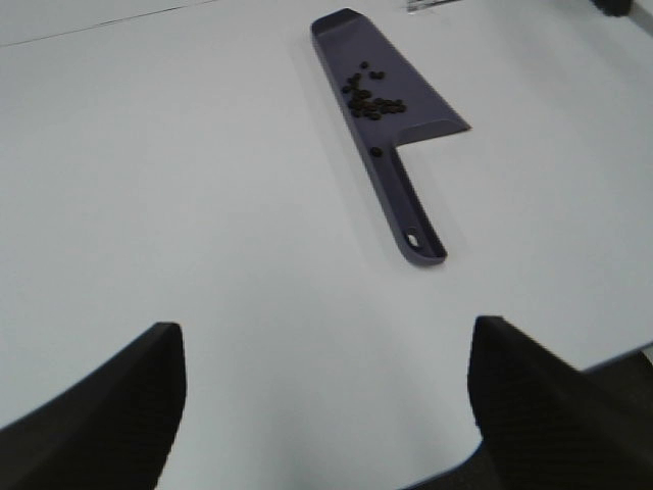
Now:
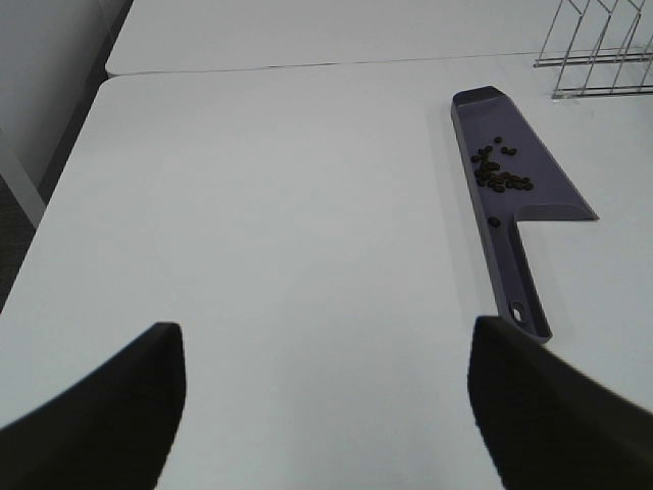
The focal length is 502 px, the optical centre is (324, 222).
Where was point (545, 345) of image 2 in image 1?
[442, 263]
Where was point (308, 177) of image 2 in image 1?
[175, 142]
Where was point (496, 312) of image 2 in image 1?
[393, 243]
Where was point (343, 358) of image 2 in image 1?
[253, 328]
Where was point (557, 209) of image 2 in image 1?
[432, 126]
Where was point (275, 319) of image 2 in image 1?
[173, 305]
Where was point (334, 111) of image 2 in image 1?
[188, 63]
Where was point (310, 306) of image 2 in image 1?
[208, 283]
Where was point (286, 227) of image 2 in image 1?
[162, 203]
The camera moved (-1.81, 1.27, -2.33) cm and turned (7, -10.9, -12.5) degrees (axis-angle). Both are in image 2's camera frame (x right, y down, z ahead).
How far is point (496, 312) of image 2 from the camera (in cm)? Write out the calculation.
In image 1: (393, 243)
Lens distortion: small
Without the rotation = (393, 243) rotated by (-7, 10.9, 12.5) degrees = (482, 333)
Parallax in y = 333 − 312 = 21 px
Pixels from centre = 333 − 222 = 111 px
Depth = (focal length × move down − pixels from centre × move ahead) ÷ parallax = (502 × 1.27 − 111 × (-2.33)) ÷ 21 = (637.54 − (-258.63)) ÷ 21 = 896.17 ÷ 21 = 42.7 cm
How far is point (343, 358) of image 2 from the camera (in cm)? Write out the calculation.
In image 1: (253, 328)
Lens distortion: small
Without the rotation = (253, 328) rotated by (-7, 10.9, 12.5) degrees = (319, 384)
Parallax in y = 384 − 358 = 26 px
Pixels from centre = 384 − 222 = 162 px
Depth = (focal length × move down − pixels from centre × move ahead) ÷ parallax = (502 × 1.27 − 162 × (-2.33)) ÷ 26 = (637.54 − (-377.46)) ÷ 26 = 1015 ÷ 26 = 39.0 cm
